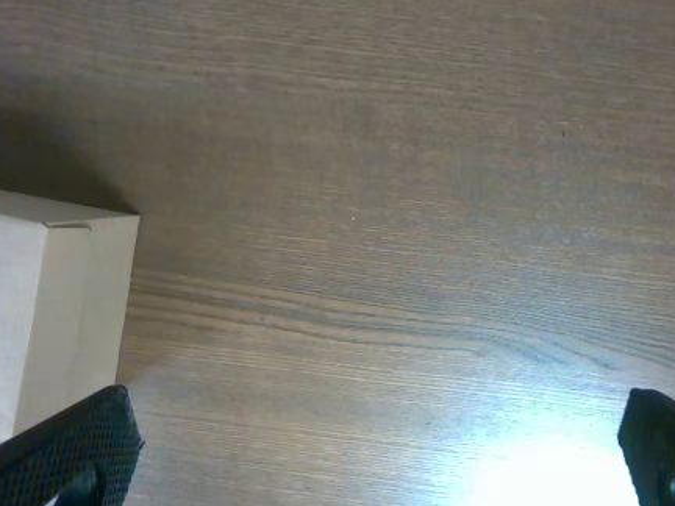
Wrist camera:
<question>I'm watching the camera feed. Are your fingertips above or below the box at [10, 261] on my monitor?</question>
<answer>In the photo, the fingertips are below the box at [10, 261].</answer>
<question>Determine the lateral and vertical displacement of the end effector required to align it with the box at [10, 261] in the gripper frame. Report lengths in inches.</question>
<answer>Shift 7.5 inches left and 2.0 inches down.</answer>
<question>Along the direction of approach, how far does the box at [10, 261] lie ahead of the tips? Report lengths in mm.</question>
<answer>I'd say 152 millimetres.</answer>
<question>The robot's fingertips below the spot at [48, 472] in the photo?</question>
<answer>No.</answer>
